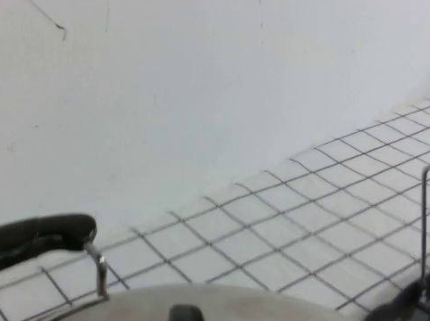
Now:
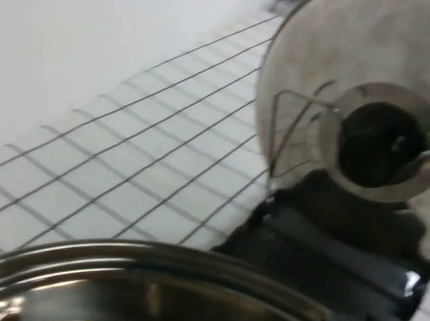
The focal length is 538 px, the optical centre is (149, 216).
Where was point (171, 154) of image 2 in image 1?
[327, 229]
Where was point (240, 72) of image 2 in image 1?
[418, 150]
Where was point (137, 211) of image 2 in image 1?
[282, 280]
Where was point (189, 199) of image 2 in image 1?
[340, 273]
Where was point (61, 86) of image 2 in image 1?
[222, 162]
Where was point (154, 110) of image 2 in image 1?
[315, 186]
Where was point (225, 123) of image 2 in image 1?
[394, 201]
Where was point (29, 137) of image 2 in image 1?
[189, 206]
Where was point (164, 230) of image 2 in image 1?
[309, 302]
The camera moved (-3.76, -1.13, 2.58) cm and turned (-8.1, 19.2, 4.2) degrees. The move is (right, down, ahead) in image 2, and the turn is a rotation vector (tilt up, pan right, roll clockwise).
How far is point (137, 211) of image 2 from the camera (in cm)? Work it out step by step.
In image 1: (282, 280)
Lens distortion: small
Without the rotation = (282, 280) rotated by (8.1, -19.2, -4.2) degrees = (100, 199)
Parallax in x = 100 - 137 = -37 px
Pixels from centre = 100 - 149 = -49 px
Depth = (focal length * move right - pixels from centre * move ahead) / parallax = (538 * (-3.76) - (-49) * 2.58) / (-37) = (-2022.88 - (-126.42)) / (-37) = -1896.46 / (-37) = 51.3 cm
